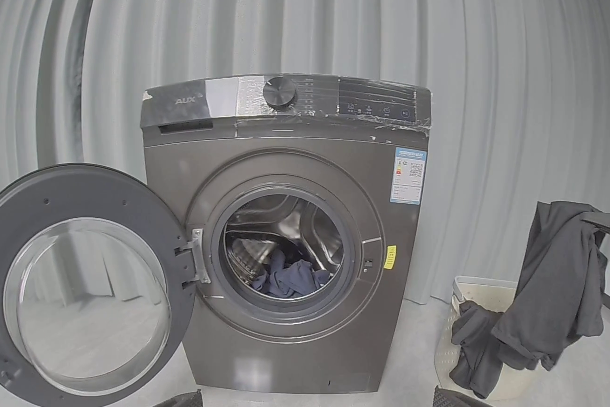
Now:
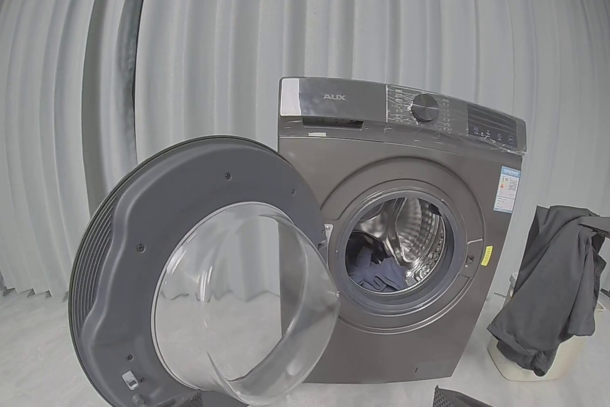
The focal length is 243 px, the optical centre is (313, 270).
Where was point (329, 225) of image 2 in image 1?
[198, 230]
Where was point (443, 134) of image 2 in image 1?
[305, 118]
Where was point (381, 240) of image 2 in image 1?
[301, 242]
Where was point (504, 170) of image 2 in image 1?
[400, 152]
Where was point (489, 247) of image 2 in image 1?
[392, 247]
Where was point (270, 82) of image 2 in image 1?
hidden
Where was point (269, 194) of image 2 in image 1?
[100, 209]
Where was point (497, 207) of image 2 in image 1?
[396, 198]
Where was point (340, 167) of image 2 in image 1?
[198, 170]
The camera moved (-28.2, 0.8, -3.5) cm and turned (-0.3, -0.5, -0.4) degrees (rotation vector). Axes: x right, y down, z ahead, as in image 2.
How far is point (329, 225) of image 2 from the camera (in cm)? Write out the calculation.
Match in image 1: (198, 230)
Lens distortion: too large to triangulate
Depth by eye ≈ 54.2 cm
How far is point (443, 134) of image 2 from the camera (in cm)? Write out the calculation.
Match in image 1: (305, 118)
Lens distortion: too large to triangulate
Depth by eye ≈ 43.6 cm
